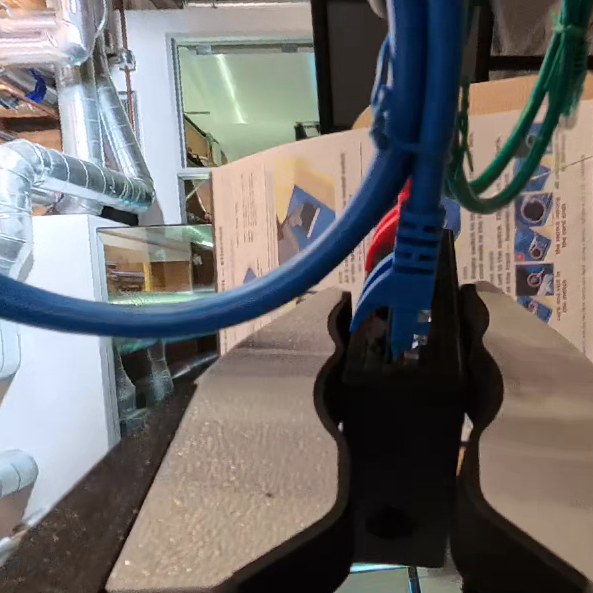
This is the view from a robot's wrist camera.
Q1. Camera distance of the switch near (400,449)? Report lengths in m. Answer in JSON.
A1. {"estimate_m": 0.10}

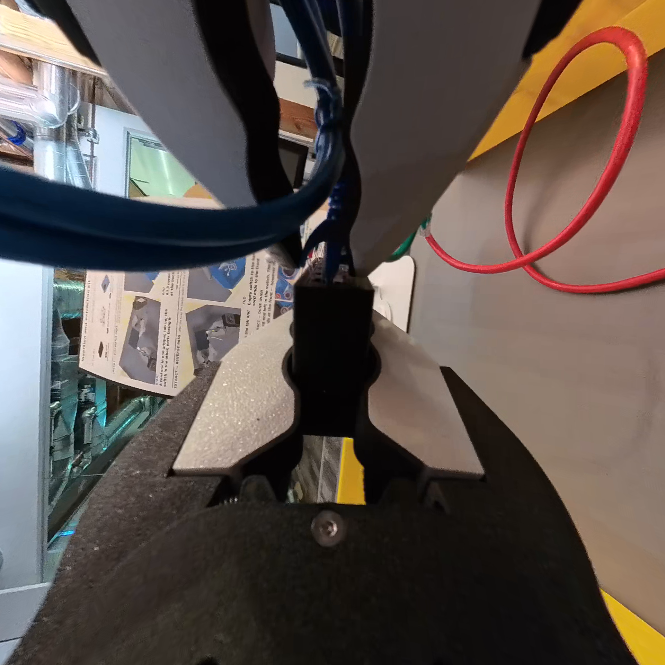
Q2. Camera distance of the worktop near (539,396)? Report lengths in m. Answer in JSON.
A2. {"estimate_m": 0.24}

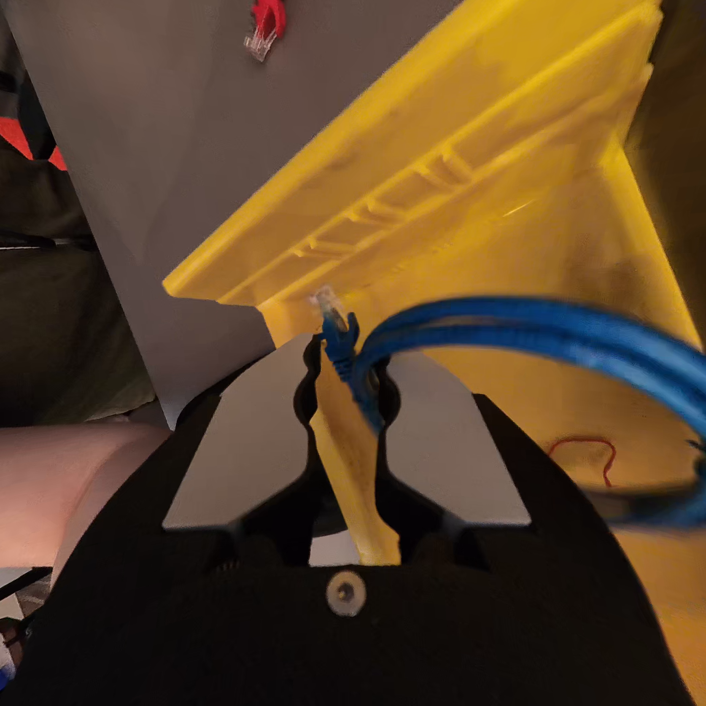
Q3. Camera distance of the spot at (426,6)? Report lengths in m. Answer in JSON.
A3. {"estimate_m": 0.15}

